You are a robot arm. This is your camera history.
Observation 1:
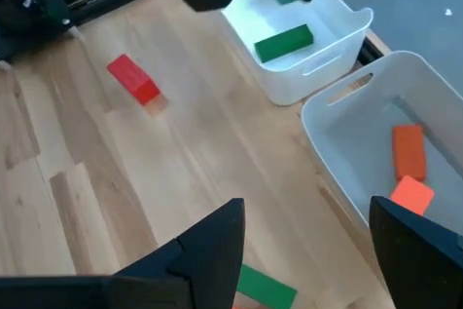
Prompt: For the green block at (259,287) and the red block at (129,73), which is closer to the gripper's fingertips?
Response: the green block

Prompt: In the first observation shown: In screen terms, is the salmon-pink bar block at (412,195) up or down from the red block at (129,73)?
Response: down

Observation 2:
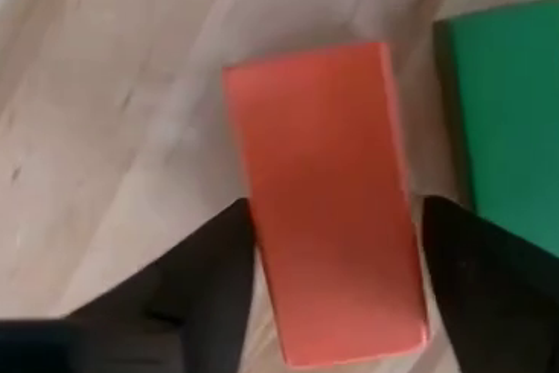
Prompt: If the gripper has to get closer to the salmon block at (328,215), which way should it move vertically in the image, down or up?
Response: up

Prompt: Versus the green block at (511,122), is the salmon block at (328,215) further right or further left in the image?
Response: left

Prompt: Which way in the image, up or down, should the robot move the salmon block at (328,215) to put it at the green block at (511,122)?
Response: up

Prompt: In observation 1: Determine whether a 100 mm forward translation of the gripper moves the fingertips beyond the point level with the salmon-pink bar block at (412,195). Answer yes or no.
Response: no

